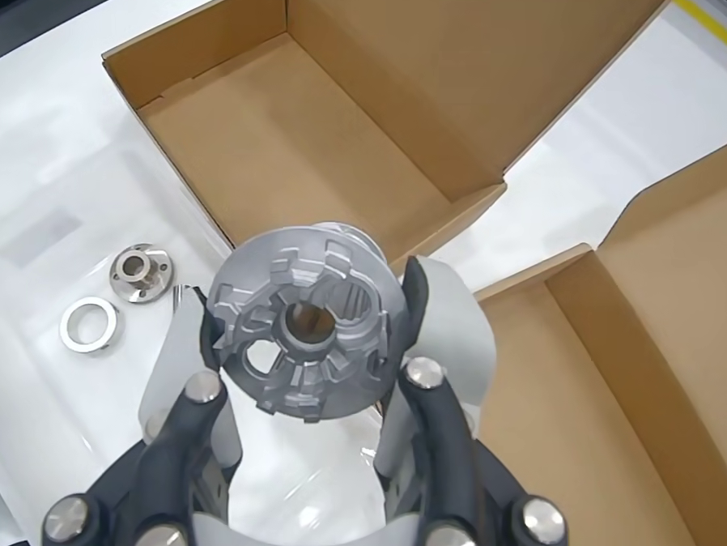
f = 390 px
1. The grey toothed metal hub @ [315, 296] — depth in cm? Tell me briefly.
Its depth is about 11.1 cm.
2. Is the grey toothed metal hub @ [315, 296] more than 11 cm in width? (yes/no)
no
